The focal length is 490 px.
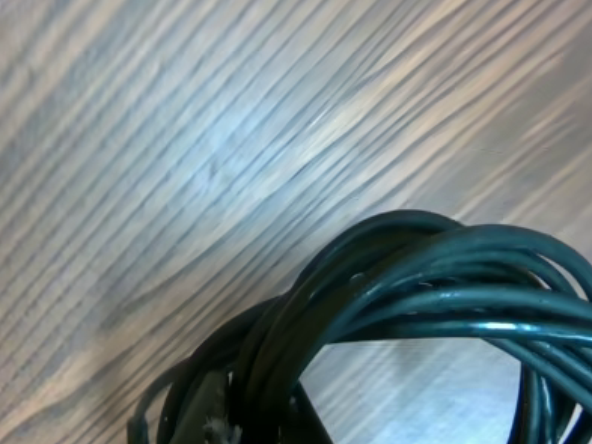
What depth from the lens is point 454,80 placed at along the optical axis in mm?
221

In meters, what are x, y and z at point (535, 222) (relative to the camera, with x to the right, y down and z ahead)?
(0.105, 0.000, 0.221)

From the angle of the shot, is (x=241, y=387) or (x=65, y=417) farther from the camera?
(x=65, y=417)

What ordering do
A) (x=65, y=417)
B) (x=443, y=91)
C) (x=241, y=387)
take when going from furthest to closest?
(x=443, y=91)
(x=65, y=417)
(x=241, y=387)

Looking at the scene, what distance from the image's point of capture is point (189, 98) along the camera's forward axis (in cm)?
20.8

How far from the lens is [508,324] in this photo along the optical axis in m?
0.094

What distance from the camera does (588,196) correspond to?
0.224 m

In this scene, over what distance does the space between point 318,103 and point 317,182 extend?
0.035 meters

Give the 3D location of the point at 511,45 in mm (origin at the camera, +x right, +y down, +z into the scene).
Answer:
(95, -79, 224)

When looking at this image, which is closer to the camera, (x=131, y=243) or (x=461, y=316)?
(x=461, y=316)

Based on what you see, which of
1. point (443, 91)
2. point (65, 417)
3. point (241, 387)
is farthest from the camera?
point (443, 91)

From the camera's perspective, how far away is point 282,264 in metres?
0.209

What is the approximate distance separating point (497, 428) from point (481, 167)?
0.371 feet

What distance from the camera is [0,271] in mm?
197

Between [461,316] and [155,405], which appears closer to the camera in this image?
[461,316]

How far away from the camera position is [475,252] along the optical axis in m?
0.098

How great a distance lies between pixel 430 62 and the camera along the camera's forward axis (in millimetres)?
220

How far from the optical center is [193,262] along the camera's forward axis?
0.205 meters

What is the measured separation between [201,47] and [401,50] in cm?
8.8

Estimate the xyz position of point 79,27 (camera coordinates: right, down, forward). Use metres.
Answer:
(-0.094, -0.084, 0.205)

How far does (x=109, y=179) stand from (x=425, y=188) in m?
0.136

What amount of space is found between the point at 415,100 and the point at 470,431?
0.145 meters
